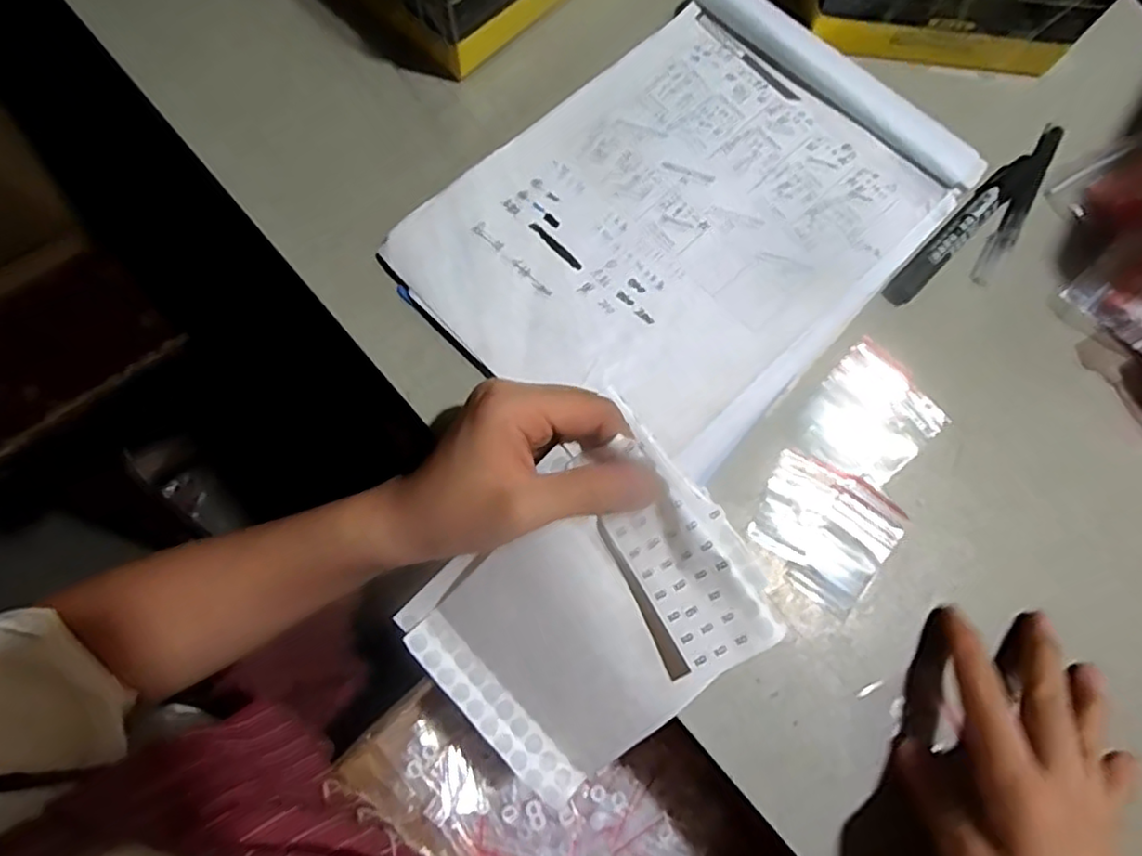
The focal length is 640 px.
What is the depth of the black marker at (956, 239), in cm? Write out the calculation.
Edge pixels: (887, 301), (1030, 158)
True span across the view ≈ 12.7 cm
Span in pixels = √((1030 - 887)² + (301 - 158)²) = 202 px
Distance = focal length × true span / span in pixels = 640 × 12.7 / 202 = 40.2 cm
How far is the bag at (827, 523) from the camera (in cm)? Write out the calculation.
Edge pixels: (766, 483), (885, 562)
True span across the view ≈ 8.0 cm
Span in pixels = √((885 - 766)² + (562 - 483)²) = 143 px
Distance = focal length × true span / span in pixels = 640 × 8.0 / 143 = 35.8 cm
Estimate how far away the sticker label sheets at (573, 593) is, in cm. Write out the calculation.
Edge pixels: (471, 724), (720, 507)
True span across the view ≈ 17.2 cm
Span in pixels = √((720 - 471)² + (724 - 507)²) = 330 px
Distance = focal length × true span / span in pixels = 640 × 17.2 / 330 = 33.4 cm
